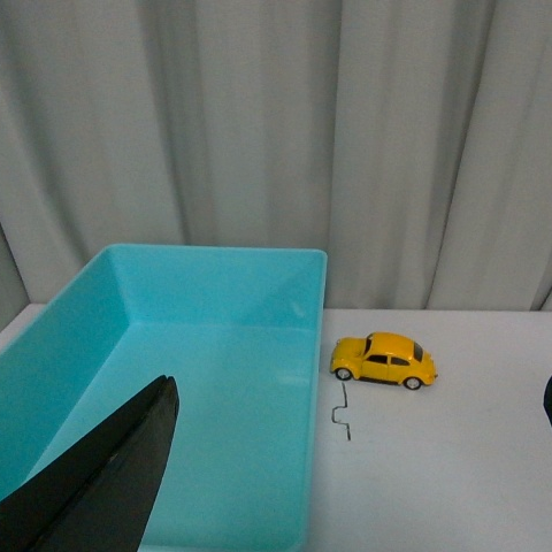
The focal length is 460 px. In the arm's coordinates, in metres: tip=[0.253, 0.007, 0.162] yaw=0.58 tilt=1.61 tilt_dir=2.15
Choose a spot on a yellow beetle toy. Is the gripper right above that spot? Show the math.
Yellow beetle toy: pixel (384, 360)
Where the gripper would land: below the picture
Gap right in the picture ≈ 0.067 m
Gap up in the picture ≈ 0.284 m
Picture right, in the arm's axes = (cos(yaw), sin(yaw)) = (cos(0.58), sin(0.58)) = (0.836, 0.548)
Picture up, in the arm's axes = (-sin(yaw), cos(yaw)) = (-0.548, 0.836)
Move = gap right × picture right + gap up × picture up = 0.067 × (0.836, 0.548) + 0.284 × (-0.548, 0.836) = (-0.100, 0.274) m
Target = tip + move = (0.253, 0.007) + (-0.100, 0.274) = (0.153, 0.281) m
Length of the move = √((-0.100)² + 0.274²) = 0.292 m
Lined up (within 0.02 m)? 0.292 ≥ 0.02, so no
